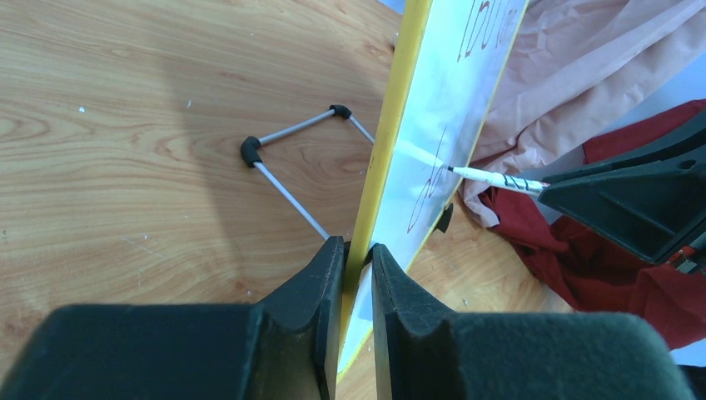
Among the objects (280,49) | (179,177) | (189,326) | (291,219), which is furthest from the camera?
(280,49)

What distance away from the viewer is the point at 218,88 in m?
0.27

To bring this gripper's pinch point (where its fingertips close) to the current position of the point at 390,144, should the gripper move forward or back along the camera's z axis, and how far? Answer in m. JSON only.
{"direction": "back", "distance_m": 0.038}

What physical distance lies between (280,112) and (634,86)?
15.21 inches

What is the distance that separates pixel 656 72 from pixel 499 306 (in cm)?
30.8

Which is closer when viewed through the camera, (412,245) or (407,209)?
(407,209)

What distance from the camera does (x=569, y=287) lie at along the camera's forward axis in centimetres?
55.2

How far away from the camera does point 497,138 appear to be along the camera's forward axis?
1.488ft

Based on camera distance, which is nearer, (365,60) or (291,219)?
(291,219)

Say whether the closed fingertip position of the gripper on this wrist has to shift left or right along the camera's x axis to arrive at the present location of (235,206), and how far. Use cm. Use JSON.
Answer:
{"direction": "left", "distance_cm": 7.9}

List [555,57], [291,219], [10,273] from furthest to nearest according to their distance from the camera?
[555,57]
[291,219]
[10,273]

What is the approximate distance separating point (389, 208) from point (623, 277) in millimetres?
546

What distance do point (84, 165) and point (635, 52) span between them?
50.0 cm

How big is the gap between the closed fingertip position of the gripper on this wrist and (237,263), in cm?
9.8

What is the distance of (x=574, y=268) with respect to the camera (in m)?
0.58

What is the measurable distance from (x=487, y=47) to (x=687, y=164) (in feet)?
0.45

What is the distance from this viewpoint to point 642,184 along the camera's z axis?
22.3 cm

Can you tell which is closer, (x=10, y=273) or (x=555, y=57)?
(x=10, y=273)

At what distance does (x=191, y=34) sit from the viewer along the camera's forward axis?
274 millimetres

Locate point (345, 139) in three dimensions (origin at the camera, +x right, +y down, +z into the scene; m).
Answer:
(-0.014, -0.064, 0.357)

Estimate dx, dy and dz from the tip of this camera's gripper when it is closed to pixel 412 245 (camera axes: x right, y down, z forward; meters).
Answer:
(0.036, 0.009, 0.092)

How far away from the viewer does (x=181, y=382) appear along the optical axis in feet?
0.10

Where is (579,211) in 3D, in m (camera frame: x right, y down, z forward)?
(0.151, 0.005, 0.245)

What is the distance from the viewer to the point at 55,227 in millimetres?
158

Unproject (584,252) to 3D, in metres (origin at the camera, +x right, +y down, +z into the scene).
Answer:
(0.358, 0.078, 0.568)

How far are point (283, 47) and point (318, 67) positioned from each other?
0.143 ft

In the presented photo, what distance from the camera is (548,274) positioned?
53.9 cm
